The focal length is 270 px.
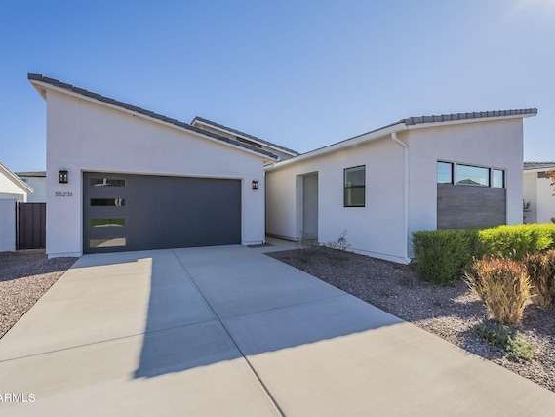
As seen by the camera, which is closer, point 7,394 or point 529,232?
point 7,394

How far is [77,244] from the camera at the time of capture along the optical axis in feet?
26.0

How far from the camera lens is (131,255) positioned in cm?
812

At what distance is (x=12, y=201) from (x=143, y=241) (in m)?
4.49

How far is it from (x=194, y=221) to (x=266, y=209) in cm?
501

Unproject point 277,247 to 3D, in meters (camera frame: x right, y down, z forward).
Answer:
(0.00, 1.44, 9.83)

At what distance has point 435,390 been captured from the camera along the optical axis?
2298 mm

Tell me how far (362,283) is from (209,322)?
3.25 m

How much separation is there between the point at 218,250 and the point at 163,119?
4.69 meters

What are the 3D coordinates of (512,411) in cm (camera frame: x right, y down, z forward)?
(182, 157, 207)

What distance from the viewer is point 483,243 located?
20.2ft

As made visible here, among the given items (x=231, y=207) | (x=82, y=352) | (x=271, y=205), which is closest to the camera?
(x=82, y=352)

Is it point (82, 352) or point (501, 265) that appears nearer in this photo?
point (82, 352)

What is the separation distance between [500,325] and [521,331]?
0.31m

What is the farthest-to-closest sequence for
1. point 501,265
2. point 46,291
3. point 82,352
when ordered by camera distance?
point 46,291, point 501,265, point 82,352

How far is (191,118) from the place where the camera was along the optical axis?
1570cm

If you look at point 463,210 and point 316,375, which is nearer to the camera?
point 316,375

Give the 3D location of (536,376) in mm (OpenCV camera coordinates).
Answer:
(2439, 1576, 2509)

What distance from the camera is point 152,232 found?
8.94m

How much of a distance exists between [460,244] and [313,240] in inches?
245

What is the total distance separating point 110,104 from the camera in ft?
26.5

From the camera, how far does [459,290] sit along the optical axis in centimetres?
518

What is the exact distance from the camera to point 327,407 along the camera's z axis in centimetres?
208
